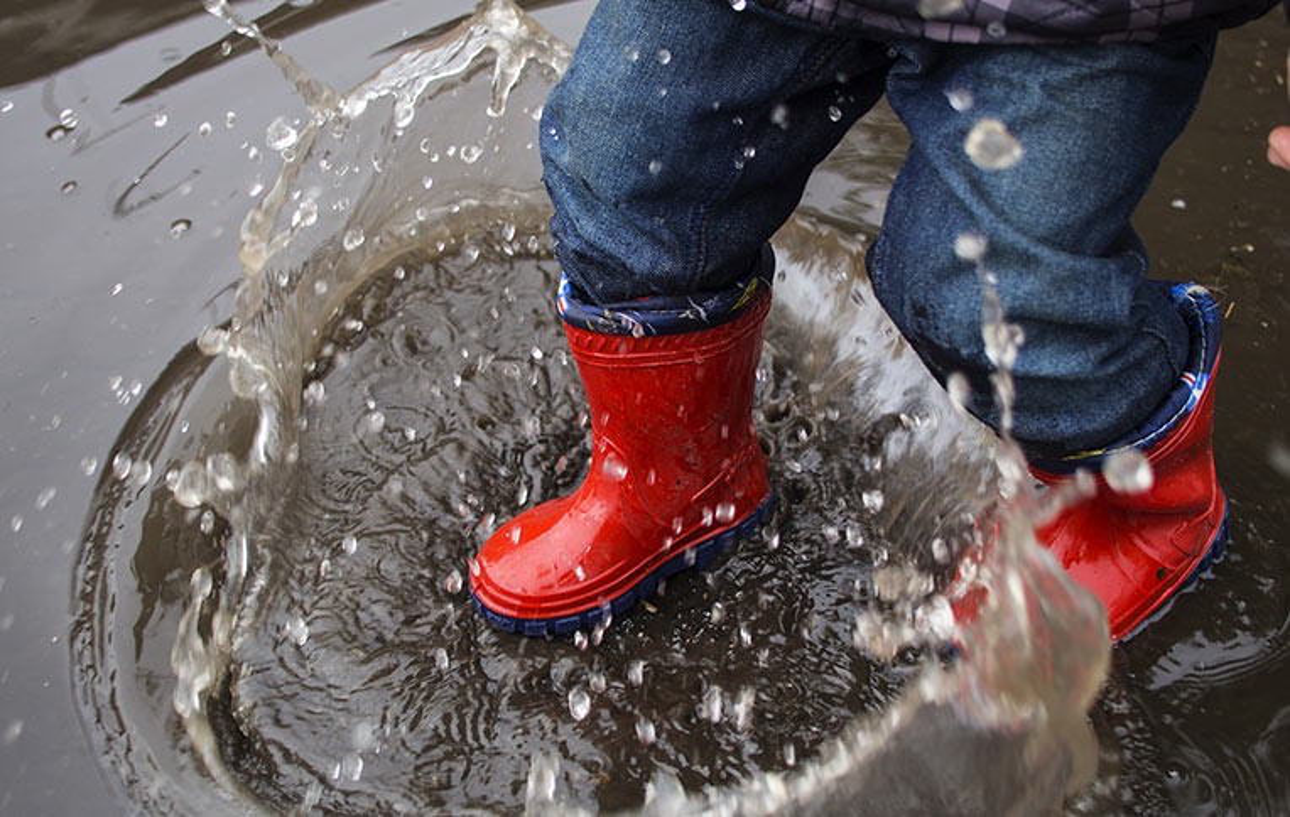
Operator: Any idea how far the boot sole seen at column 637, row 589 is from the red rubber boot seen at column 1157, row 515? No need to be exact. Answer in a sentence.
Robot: The distance of the boot sole seen at column 637, row 589 from the red rubber boot seen at column 1157, row 515 is about 0.26 m.
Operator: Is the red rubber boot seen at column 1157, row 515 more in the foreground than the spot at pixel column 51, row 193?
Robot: Yes.
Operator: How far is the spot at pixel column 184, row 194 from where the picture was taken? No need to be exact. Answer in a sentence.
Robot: The spot at pixel column 184, row 194 is at a depth of 1.16 m.
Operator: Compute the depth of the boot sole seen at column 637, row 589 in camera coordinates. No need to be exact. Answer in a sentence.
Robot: The distance between the lens and the boot sole seen at column 637, row 589 is 0.95 m.
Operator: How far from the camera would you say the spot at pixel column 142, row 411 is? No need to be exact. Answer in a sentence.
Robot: From the viewpoint of this photo, the spot at pixel column 142, row 411 is 1.02 m away.
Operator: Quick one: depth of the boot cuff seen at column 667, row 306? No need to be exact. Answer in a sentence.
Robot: The z-distance from the camera to the boot cuff seen at column 667, row 306 is 0.87 m.
